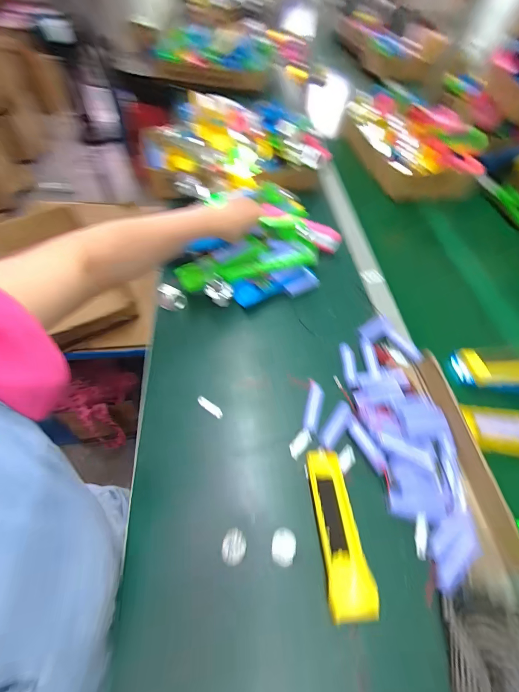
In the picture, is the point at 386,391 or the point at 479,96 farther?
the point at 479,96

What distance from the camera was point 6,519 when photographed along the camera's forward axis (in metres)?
0.195

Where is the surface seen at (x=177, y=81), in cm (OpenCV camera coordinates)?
(-35.2, -114.0, 136.7)

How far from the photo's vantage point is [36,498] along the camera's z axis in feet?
0.714

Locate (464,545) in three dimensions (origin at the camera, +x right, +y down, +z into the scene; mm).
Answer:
(228, 222, 354)

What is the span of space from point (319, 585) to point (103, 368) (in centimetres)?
81.4

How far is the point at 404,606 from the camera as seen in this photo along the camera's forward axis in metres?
0.344

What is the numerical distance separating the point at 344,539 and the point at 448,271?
2.655ft

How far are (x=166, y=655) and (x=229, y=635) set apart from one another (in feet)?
0.224

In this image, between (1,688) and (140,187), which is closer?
(1,688)

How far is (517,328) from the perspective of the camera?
2.653 feet

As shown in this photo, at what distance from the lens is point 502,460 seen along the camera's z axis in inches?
26.45

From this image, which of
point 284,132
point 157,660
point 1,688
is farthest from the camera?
point 284,132

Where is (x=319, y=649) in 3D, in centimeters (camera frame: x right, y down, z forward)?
(6.3, 32.1, 33.5)

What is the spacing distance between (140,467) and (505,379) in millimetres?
549

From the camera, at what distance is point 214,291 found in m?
0.553

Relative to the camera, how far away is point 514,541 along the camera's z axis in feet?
1.069

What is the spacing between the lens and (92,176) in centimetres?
195.4

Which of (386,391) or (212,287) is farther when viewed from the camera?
(212,287)

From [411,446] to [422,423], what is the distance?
0.041m

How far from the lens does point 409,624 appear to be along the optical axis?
1.096 ft

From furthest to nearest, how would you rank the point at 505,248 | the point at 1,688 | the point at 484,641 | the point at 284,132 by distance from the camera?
the point at 505,248 > the point at 284,132 > the point at 484,641 > the point at 1,688

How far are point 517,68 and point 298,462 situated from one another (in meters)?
1.123
